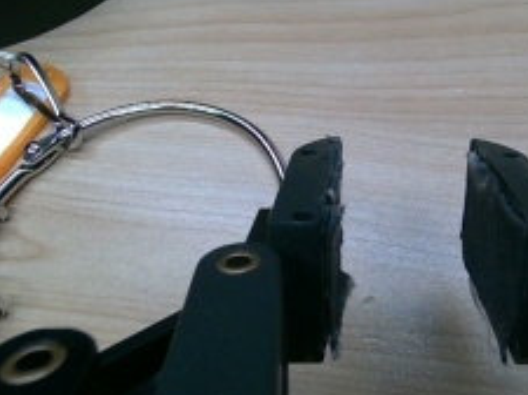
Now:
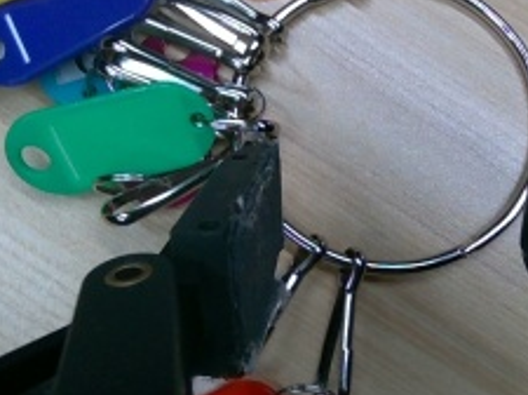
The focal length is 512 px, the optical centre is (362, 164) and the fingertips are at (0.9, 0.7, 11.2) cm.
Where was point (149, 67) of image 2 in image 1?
out of view
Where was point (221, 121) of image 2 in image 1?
out of view
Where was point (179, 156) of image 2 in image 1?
out of view
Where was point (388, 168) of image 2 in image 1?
[138, 287]
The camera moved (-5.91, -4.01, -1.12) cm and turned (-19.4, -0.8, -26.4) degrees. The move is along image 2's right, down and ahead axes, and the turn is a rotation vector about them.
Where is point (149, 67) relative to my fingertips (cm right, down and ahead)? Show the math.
Match in image 1: out of view, so can't triangulate
Depth ≈ 11.8 cm
Right of the camera = (x - centre x) × depth / focal length = (149 - 362) × 11.8 / 512 = -4.9 cm
Down from the camera = (y - centre y) × depth / focal length = (67 - 164) × 11.8 / 512 = -2.2 cm
From the fingertips = (right, down, depth) - fingertips = (-4.9, -2.2, 11.8) - (0.9, 0.7, 11.2) = (-5.8, -2.9, 0.6) cm
Between the fingers? no
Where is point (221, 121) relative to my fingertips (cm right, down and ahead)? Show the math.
Match in image 1: out of view, so can't triangulate
Depth ≈ 12.3 cm
Right of the camera = (x - centre x) × depth / focal length = (221 - 362) × 12.3 / 512 = -3.4 cm
Down from the camera = (y - centre y) × depth / focal length = (121 - 164) × 12.3 / 512 = -1.0 cm
From the fingertips = (right, down, depth) - fingertips = (-3.4, -1.0, 12.3) - (0.9, 0.7, 11.2) = (-4.3, -1.7, 1.1) cm
Between the fingers? no
